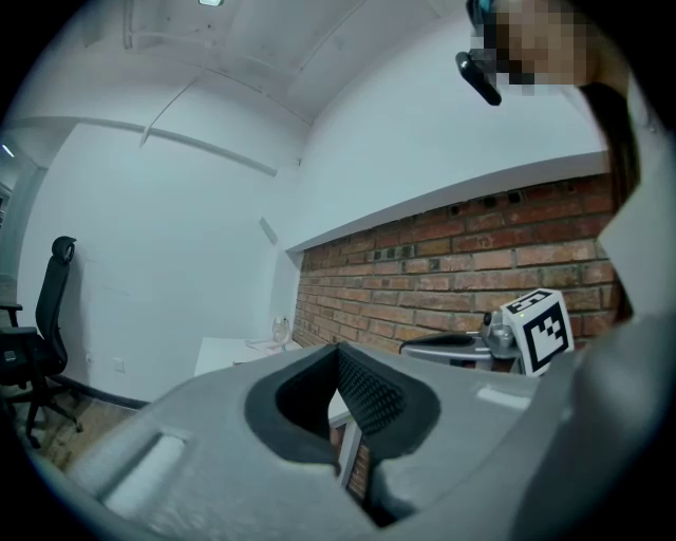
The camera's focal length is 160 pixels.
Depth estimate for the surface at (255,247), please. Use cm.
117.6 cm
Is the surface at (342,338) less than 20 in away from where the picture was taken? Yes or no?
no
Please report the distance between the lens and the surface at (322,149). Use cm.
107.0 cm
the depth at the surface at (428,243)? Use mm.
505 mm
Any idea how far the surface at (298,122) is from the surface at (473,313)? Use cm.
228.1 cm
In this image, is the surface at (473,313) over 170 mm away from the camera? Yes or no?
yes
